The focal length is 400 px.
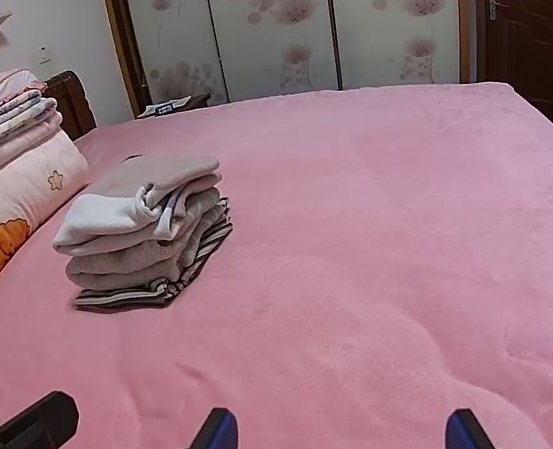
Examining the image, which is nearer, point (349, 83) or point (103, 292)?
point (103, 292)

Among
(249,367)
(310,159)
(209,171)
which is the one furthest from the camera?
(310,159)

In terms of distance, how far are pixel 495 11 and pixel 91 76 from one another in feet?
8.813

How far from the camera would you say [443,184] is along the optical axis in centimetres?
73.1

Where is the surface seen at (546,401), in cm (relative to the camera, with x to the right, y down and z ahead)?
(28.0, 17.4, 30.7)

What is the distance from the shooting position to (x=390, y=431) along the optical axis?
33.3 centimetres

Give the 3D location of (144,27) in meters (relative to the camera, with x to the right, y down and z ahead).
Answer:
(-0.916, -1.356, 2.318)

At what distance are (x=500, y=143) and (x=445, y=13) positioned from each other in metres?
1.469

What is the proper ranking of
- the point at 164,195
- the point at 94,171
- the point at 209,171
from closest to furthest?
the point at 164,195
the point at 209,171
the point at 94,171

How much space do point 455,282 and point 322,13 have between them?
6.702ft

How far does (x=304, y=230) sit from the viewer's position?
26.96 inches

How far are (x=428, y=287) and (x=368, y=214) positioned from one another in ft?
0.723

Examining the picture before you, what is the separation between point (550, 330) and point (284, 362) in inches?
13.03

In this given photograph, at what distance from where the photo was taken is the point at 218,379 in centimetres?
44.3

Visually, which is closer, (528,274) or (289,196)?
(528,274)

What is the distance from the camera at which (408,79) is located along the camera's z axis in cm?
213.0

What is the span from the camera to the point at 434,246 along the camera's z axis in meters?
0.566

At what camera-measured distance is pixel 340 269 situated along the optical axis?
1.862 feet

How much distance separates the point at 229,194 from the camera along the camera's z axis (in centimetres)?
89.3

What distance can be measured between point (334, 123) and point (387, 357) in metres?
0.918

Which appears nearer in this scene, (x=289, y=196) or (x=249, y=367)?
(x=249, y=367)

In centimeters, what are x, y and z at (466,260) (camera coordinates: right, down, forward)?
(27.3, 4.4, 52.0)

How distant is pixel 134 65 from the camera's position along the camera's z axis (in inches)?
97.06
